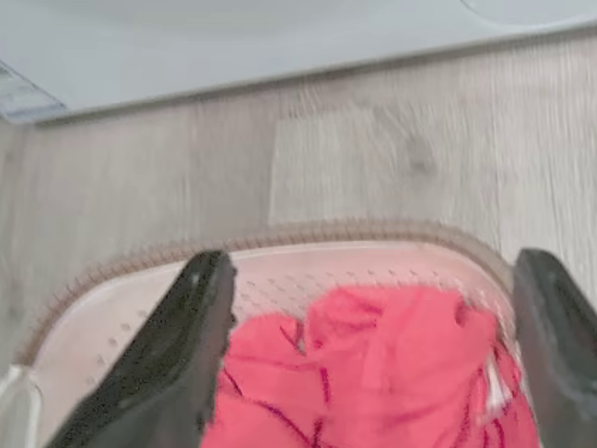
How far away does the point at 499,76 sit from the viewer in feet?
1.718

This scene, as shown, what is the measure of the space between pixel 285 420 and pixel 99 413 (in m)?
0.360

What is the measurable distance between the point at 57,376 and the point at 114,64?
25.7cm

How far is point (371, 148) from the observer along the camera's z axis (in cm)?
54.9

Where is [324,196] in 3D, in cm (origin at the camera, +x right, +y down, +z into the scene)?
(2.1, -2.2, 55.2)

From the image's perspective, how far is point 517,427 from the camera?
37.9cm

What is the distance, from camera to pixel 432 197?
20.26 inches

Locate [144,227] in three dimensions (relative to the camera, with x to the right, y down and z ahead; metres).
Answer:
(-0.133, 0.002, 0.617)

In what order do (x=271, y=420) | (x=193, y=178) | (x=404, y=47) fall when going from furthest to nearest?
(x=193, y=178)
(x=404, y=47)
(x=271, y=420)

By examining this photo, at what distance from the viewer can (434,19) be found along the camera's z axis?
0.479 meters

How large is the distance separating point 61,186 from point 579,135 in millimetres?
468

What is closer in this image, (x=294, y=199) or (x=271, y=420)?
(x=271, y=420)

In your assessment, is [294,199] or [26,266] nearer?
[294,199]

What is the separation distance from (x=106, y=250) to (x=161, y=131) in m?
0.116

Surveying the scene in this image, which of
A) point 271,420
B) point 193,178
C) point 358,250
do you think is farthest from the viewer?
point 193,178

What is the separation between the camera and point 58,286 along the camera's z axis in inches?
24.89

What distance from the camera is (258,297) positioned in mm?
432

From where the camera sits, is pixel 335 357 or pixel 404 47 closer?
pixel 335 357

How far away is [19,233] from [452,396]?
0.461m

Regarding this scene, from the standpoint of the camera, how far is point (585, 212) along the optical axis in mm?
465

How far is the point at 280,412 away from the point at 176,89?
0.303 metres

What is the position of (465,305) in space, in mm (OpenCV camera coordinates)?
(90, 43, 372)

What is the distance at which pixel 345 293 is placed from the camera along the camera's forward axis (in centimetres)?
40.9
